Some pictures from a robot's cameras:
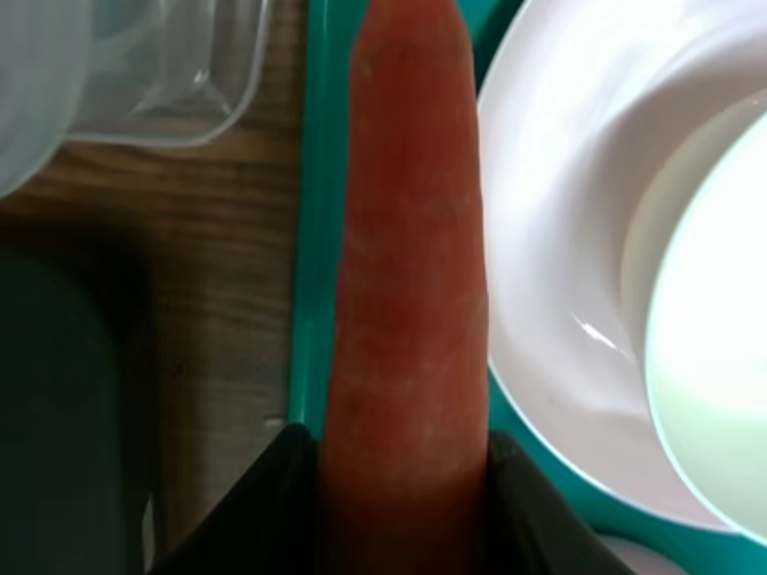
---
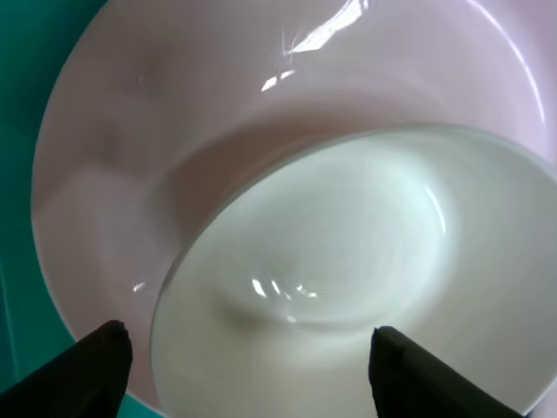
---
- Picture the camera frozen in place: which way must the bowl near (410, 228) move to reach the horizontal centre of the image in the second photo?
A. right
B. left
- B. left
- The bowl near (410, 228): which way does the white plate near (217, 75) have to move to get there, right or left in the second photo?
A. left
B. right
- B. right
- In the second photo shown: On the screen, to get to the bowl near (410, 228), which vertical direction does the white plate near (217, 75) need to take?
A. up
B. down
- B. down
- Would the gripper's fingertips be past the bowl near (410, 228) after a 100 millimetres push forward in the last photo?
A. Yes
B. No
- A. Yes
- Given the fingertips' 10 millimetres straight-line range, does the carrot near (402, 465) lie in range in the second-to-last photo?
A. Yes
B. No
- B. No
